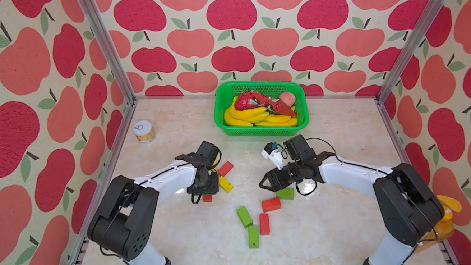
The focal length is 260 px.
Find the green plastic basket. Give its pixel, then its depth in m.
(225, 91), 1.153 m
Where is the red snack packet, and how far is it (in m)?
(246, 100), 1.104 m
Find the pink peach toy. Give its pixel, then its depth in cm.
(289, 98), 113.5 cm
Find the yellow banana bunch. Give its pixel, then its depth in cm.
(261, 117), 104.9 cm
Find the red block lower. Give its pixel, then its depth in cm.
(264, 218), 86.3 cm
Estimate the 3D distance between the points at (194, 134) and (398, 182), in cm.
78.0
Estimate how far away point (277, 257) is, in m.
0.80
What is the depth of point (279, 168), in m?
0.83
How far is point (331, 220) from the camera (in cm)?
87.1
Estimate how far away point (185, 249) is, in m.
0.82
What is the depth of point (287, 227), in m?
0.86
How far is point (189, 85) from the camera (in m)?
1.23
